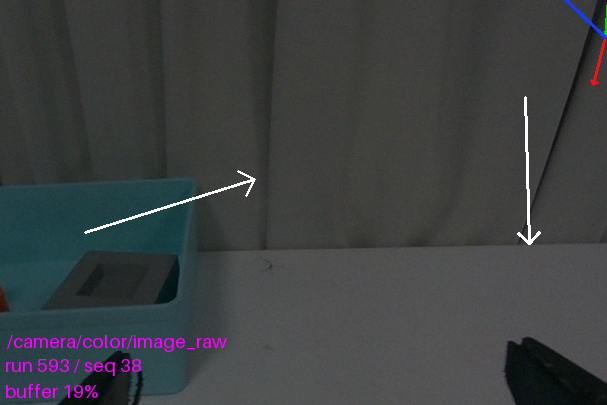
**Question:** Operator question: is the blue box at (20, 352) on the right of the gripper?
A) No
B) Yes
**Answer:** A) No

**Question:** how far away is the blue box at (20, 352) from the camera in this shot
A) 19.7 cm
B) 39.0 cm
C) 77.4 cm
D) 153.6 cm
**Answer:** B) 39.0 cm

